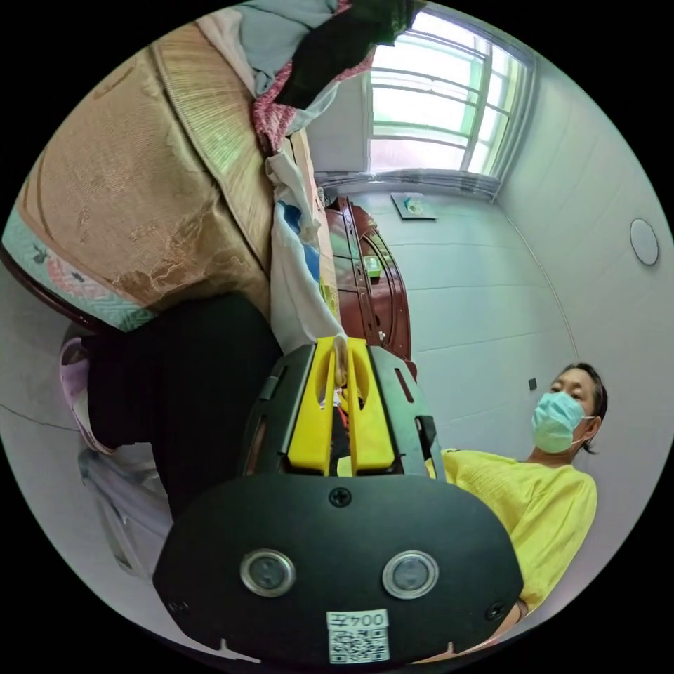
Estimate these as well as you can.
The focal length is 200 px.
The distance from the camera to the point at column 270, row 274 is 0.34 m.
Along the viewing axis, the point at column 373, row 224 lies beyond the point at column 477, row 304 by 0.37 m.
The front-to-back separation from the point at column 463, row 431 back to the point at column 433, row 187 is 0.85 m.
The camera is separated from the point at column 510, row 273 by 1.81 m.
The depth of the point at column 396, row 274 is 1.81 m.
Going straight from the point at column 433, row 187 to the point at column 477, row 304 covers 1.97 m.
